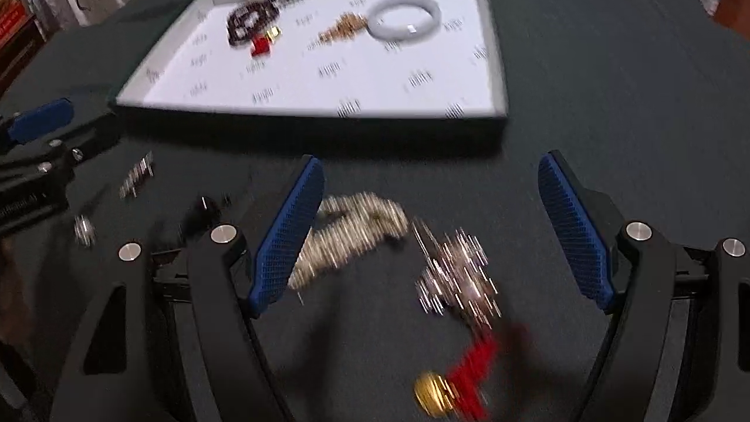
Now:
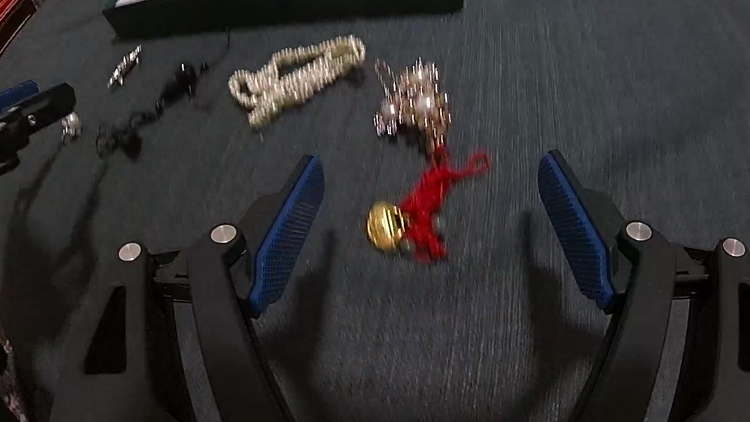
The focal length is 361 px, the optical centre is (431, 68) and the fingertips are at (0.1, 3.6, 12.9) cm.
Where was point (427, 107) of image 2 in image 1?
[475, 294]
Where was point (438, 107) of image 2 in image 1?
[485, 296]
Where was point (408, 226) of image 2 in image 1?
[456, 396]
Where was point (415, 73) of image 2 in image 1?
[458, 248]
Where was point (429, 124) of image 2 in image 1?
[477, 311]
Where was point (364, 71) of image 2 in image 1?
[404, 238]
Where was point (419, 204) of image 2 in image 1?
[466, 376]
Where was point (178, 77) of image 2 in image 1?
[199, 212]
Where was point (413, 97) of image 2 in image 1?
[459, 279]
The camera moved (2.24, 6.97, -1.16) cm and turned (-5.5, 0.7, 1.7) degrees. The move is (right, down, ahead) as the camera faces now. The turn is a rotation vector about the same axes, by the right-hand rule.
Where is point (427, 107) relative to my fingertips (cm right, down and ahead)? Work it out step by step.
Same point in image 1: (475, 294)
Lens distortion: too large to triangulate
Estimated depth: about 15.5 cm
Right of the camera = (x - centre x) * depth / focal length = (427 - 431) * 15.5 / 361 = -0.2 cm
Down from the camera = (y - centre y) * depth / focal length = (107 - 68) * 15.5 / 361 = 1.7 cm
From the fingertips = (right, down, depth) - fingertips = (-0.2, 1.7, 15.5) - (0.1, 3.6, 12.9) = (-0.3, -1.9, 2.6) cm
Would closing now pinch that exact spot? no
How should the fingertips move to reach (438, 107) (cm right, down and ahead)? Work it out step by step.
Same point in image 1: (485, 296)
Lens distortion: too large to triangulate
Estimated depth: about 15.6 cm
Right of the camera = (x - centre x) * depth / focal length = (438 - 431) * 15.6 / 361 = 0.3 cm
Down from the camera = (y - centre y) * depth / focal length = (107 - 68) * 15.6 / 361 = 1.7 cm
From the fingertips = (right, down, depth) - fingertips = (0.3, 1.7, 15.6) - (0.1, 3.6, 12.9) = (0.2, -1.9, 2.7) cm
Would closing now pinch that exact spot? no
